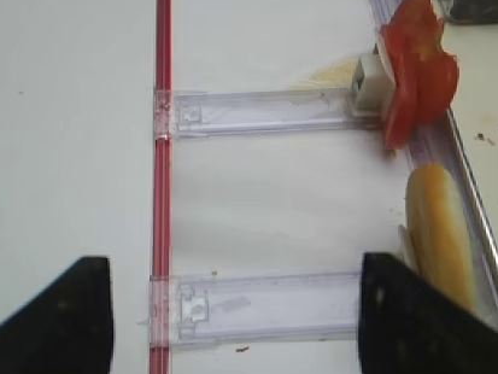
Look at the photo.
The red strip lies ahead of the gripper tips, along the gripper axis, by 26.2 cm.
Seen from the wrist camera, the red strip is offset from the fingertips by 4.4 cm to the left.
